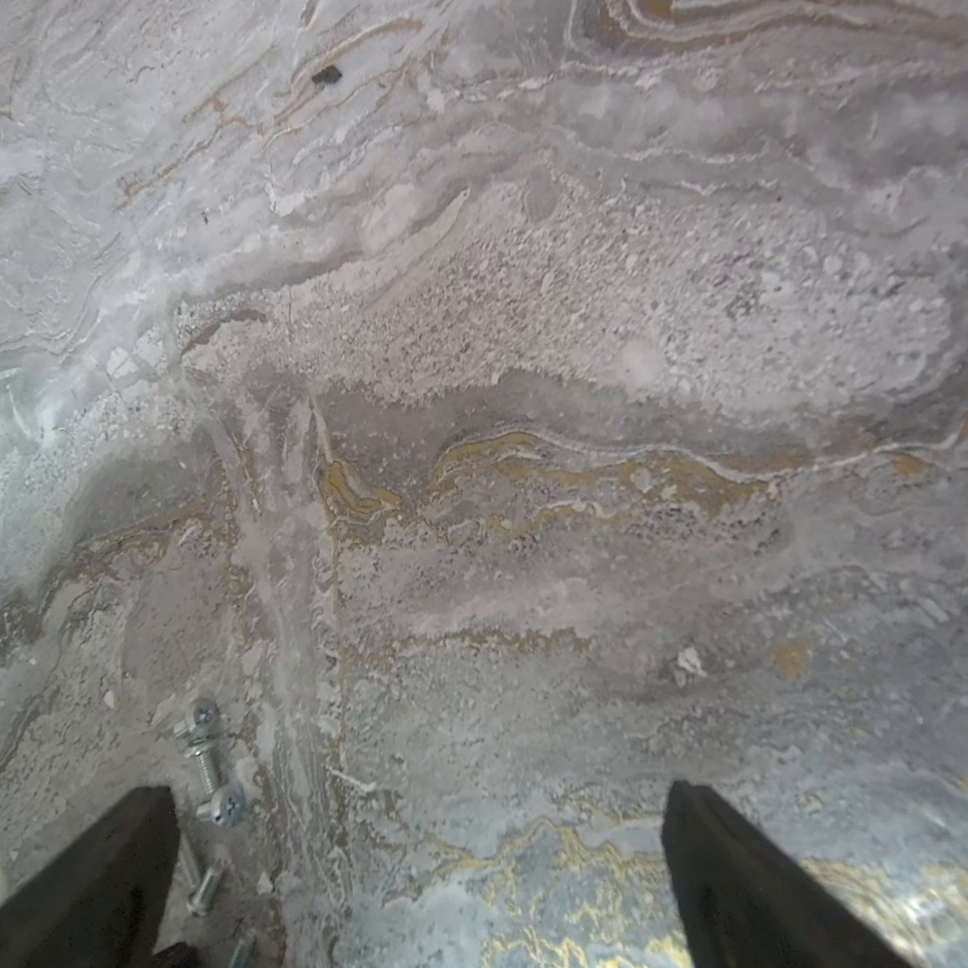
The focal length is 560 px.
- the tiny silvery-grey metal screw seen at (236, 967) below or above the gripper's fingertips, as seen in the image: Below.
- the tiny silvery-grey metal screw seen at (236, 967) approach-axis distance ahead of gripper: 3.4 centimeters.
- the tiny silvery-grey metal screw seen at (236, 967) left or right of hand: Left.
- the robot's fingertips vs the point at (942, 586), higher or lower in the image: Lower.
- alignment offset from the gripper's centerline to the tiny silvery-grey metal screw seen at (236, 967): 6.1 centimeters to the left; 11.8 centimeters down.
